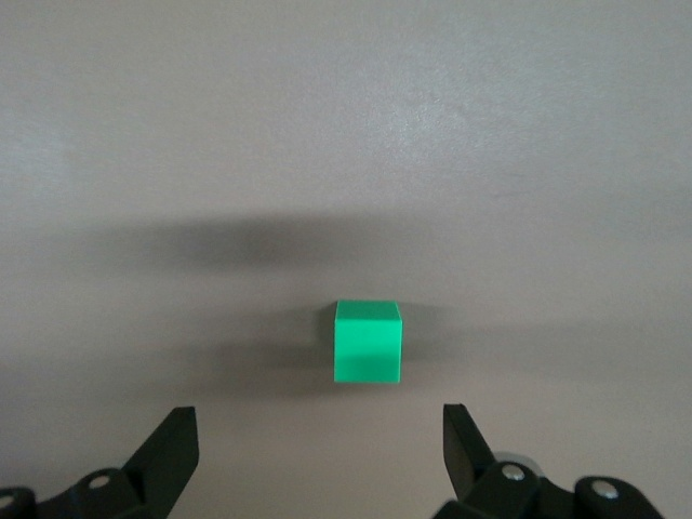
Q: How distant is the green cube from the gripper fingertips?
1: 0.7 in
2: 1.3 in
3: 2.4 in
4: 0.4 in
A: 3
